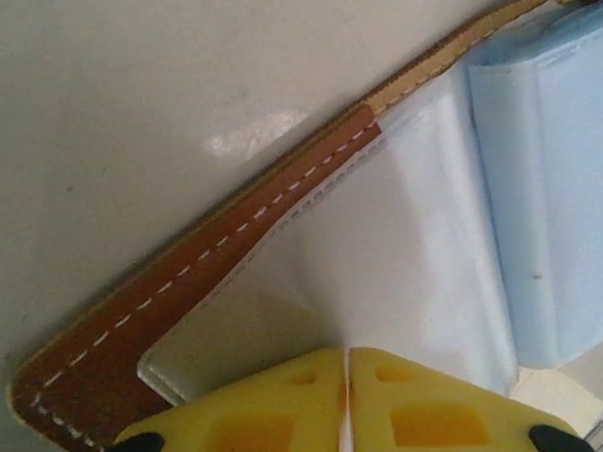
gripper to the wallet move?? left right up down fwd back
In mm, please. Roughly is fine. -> right: 38, up: 32, forward: 16
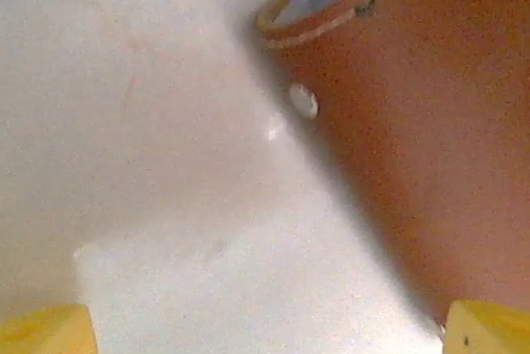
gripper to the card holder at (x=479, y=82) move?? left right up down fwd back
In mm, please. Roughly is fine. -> right: 39, up: 34, forward: 27
